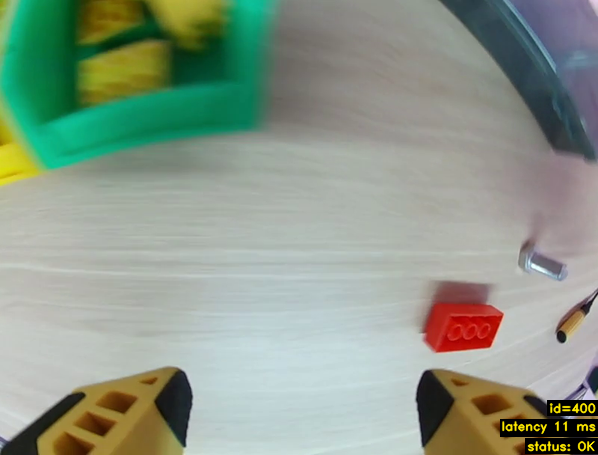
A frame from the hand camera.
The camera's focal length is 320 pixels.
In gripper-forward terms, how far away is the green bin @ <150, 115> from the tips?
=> approximately 7.1cm
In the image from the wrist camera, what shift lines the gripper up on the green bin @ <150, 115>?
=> 6.8cm left, 7.6cm up
